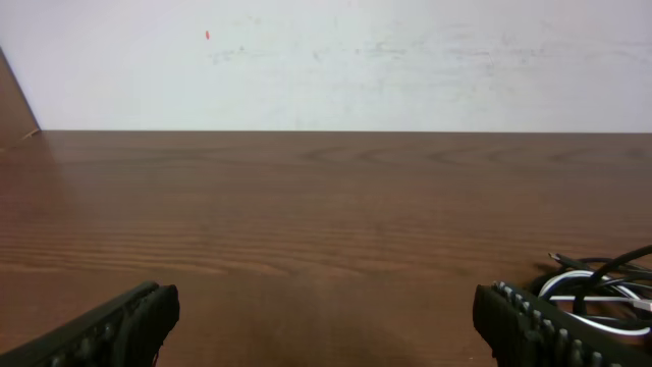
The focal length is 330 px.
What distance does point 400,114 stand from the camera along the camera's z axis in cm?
59.7

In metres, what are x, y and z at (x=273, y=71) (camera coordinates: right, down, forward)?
(-0.094, -0.191, 0.563)

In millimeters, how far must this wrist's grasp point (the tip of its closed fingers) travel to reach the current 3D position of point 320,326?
197

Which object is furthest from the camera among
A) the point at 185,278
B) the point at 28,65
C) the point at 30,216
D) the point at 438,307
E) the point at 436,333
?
the point at 28,65

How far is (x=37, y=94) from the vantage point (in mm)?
588

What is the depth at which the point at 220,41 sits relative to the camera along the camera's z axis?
1.770 feet

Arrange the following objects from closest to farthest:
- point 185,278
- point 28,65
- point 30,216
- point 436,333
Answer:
point 436,333 < point 185,278 < point 30,216 < point 28,65

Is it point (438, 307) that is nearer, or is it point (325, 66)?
point (438, 307)

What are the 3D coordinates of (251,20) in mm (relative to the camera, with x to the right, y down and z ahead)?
(-123, -259, 524)

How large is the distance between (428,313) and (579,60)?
0.526 metres

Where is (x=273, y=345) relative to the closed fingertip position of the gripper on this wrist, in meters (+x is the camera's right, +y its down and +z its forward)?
(-0.043, 0.093, 0.165)

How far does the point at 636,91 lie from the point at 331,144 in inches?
21.16

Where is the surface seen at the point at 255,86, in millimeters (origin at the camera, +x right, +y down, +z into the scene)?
(-128, -171, 577)

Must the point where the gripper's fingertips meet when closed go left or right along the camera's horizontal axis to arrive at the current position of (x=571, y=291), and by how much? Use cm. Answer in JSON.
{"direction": "right", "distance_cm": 21.2}

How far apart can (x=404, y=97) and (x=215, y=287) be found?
440mm

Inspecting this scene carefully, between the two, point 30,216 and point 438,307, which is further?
point 30,216

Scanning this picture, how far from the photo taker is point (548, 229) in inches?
14.87

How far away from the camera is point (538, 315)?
7.2 centimetres

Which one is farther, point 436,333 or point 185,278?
point 185,278

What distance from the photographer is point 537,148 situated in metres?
0.557

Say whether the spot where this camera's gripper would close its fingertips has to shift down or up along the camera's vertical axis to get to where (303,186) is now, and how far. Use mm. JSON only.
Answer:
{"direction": "up", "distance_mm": 31}

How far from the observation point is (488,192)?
1.461 feet

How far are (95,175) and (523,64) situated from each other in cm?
69.9

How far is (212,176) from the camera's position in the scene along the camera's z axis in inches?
18.88

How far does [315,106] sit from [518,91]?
355 millimetres

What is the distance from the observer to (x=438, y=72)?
0.558 metres

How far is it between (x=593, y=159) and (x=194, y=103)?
2.221ft
